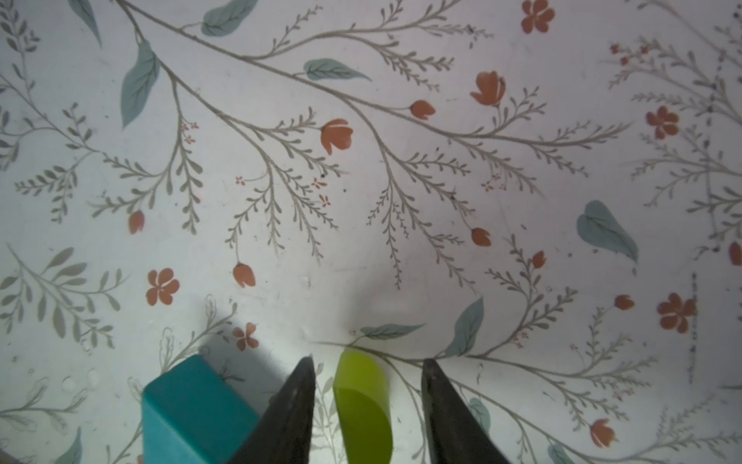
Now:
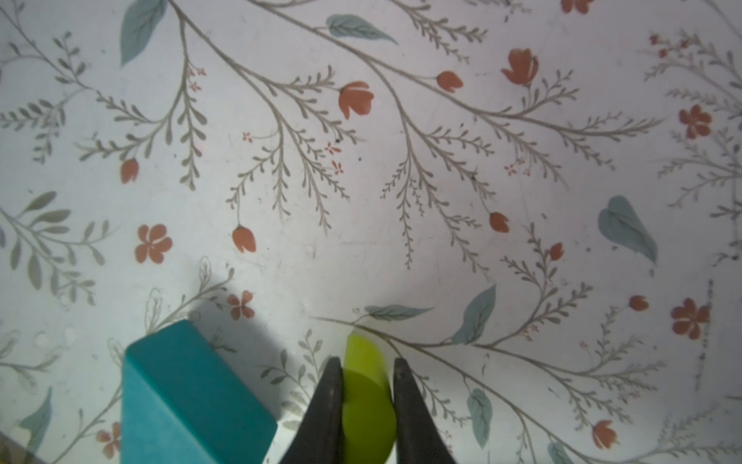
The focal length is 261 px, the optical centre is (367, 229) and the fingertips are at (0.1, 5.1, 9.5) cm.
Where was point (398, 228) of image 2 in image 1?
[385, 251]
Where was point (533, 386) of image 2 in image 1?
[527, 391]
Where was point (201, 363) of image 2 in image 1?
[212, 394]
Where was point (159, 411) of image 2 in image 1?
[176, 445]
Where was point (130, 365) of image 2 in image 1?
[147, 403]
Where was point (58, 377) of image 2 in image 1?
[85, 417]
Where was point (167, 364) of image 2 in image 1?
[181, 399]
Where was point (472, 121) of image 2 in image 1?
[447, 144]
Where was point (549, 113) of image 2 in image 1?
[519, 129]
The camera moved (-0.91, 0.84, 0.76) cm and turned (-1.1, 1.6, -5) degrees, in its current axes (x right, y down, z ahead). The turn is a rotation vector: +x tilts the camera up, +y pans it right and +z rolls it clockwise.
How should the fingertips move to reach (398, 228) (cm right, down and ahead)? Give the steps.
In image 1: (385, 251)
Lens distortion: small
Corrected for the turn = (385, 251) rotated by (1.1, -1.6, 5) degrees = (376, 247)
Parallax in x = 376 - 398 = -22 px
Pixels from centre = 376 - 367 = 9 px
Depth = (focal length * move right - pixels from centre * move ahead) / parallax = (261 * (-0.91) - 9 * 0.76) / (-22) = (-237.51 - 6.84) / (-22) = -244.35 / (-22) = 11.1 cm
Right of the camera = (x - centre x) * depth / focal length = (398 - 367) * 11.1 / 261 = 1.3 cm
Down from the camera = (y - centre y) * depth / focal length = (228 - 229) * 11.1 / 261 = 0.0 cm
From the fingertips = (right, down, depth) - fingertips = (1.3, 0.0, 11.1) - (0.1, 5.1, 9.5) = (1.2, -5.1, 1.6) cm
Is that point where the fingertips would close? no
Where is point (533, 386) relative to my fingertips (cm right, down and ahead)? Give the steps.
In image 1: (527, 391)
Lens distortion: small
Corrected for the turn = (527, 391) rotated by (1.1, -1.6, 5) degrees = (501, 394)
Parallax in x = 501 - 533 = -32 px
Pixels from centre = 501 - 367 = 134 px
Depth = (focal length * move right - pixels from centre * move ahead) / parallax = (261 * (-0.91) - 134 * 0.76) / (-32) = (-237.51 - 101.84) / (-32) = -339.35 / (-32) = 10.6 cm
Right of the camera ≈ 6.7 cm
Down from the camera ≈ 6.0 cm
From the fingertips = (right, down, depth) - fingertips = (6.7, 6.0, 10.6) - (0.1, 5.1, 9.5) = (6.6, 0.9, 1.1) cm
Is that point where the fingertips would close? no
